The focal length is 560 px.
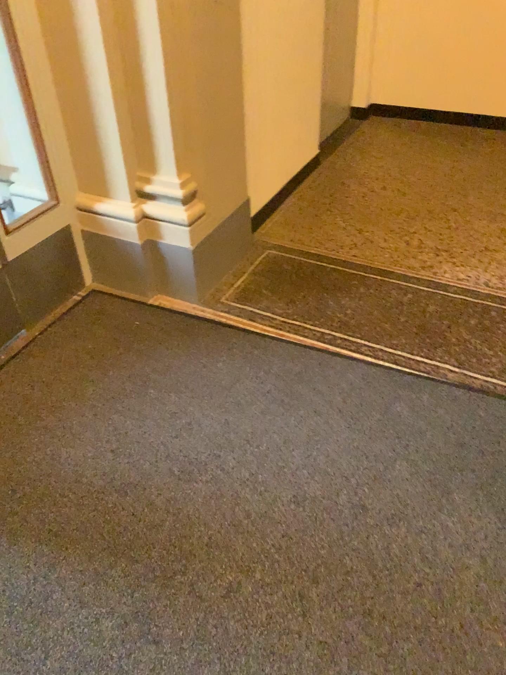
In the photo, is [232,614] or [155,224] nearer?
[232,614]

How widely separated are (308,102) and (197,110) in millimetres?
1383

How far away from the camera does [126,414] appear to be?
195 centimetres

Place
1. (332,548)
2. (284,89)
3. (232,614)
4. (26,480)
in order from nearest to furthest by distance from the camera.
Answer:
1. (232,614)
2. (332,548)
3. (26,480)
4. (284,89)

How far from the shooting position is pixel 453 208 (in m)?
3.11

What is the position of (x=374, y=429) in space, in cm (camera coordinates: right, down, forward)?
(41, 33, 186)

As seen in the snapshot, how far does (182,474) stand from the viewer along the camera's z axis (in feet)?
5.71

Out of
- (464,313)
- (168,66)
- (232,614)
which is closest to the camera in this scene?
(232,614)

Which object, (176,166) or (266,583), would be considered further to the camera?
(176,166)

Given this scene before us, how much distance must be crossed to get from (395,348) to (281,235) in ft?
3.31

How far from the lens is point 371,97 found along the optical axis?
427cm

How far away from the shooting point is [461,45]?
3855 mm

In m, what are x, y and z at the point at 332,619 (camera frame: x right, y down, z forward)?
(0.20, 0.71, 1.38)

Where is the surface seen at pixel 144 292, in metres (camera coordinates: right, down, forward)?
(-0.47, -0.17, 2.48)

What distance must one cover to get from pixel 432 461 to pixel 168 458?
828 mm

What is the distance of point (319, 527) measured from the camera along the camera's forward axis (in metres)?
1.58

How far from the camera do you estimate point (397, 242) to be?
2830 millimetres

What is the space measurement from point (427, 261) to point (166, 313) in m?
1.27

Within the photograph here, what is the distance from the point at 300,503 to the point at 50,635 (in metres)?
0.73

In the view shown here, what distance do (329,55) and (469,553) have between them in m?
3.55

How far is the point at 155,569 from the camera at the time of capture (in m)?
1.49

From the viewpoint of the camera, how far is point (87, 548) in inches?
60.9

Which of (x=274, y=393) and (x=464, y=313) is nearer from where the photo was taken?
(x=274, y=393)
